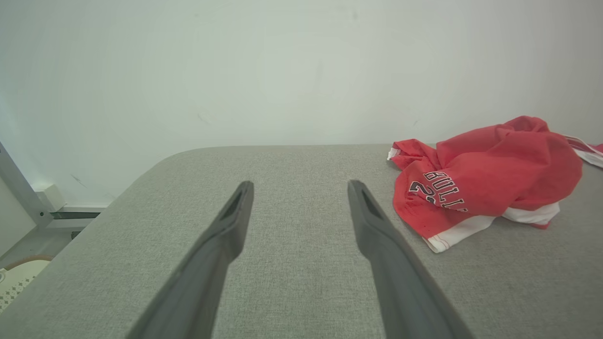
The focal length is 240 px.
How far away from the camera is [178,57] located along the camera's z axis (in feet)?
1.959

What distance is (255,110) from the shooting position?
0.651 m

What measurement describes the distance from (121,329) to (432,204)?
1.109 ft

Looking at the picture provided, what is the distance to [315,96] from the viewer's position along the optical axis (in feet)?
2.079

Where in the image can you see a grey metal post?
(6,176)

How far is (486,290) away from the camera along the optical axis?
0.699ft

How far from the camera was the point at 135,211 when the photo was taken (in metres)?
0.335

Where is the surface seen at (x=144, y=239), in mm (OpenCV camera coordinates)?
(-193, 86, 282)

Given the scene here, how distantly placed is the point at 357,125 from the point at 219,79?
386 mm

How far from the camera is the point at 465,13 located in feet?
1.806

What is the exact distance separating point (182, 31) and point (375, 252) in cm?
68.4

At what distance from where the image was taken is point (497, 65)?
0.595 metres

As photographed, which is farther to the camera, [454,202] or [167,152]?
[167,152]

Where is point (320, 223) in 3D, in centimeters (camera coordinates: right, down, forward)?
(2.3, 6.6, 28.7)

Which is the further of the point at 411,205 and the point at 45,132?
the point at 45,132

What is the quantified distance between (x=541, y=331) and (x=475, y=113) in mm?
611

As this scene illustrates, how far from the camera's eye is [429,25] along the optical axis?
0.562 metres

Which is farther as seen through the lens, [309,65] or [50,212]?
[50,212]
